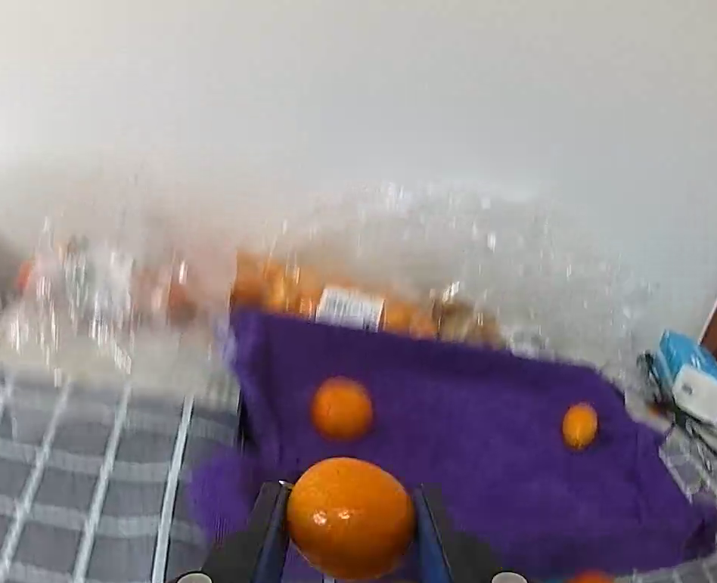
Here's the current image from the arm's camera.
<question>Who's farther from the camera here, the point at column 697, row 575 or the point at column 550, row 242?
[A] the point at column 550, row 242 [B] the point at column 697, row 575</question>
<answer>A</answer>
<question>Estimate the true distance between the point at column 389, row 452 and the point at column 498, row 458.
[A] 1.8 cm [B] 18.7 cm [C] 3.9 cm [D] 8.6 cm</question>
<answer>D</answer>
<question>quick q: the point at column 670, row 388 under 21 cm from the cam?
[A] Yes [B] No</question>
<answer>B</answer>
